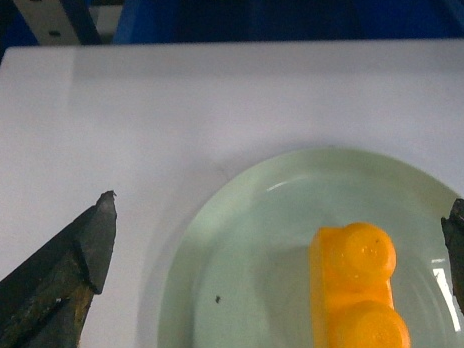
nearer to end effector the yellow block vs the green plate = The yellow block
